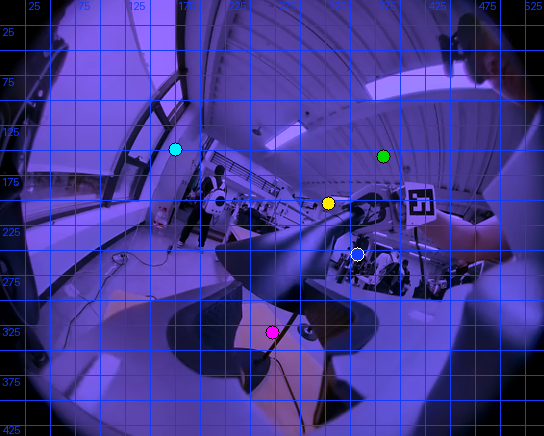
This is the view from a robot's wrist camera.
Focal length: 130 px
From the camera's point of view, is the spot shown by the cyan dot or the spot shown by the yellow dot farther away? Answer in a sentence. My answer is the spot shown by the yellow dot.
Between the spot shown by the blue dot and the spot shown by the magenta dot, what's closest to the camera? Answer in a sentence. Pretty sure it's the spot shown by the magenta dot.
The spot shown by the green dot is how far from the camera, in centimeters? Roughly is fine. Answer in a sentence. Its depth is about 163 centimeters.
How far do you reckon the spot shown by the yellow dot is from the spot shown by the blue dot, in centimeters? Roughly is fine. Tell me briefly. Estimated: 352 centimeters.
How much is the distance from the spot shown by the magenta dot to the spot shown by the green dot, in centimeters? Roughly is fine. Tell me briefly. Roughly 273 centimeters.
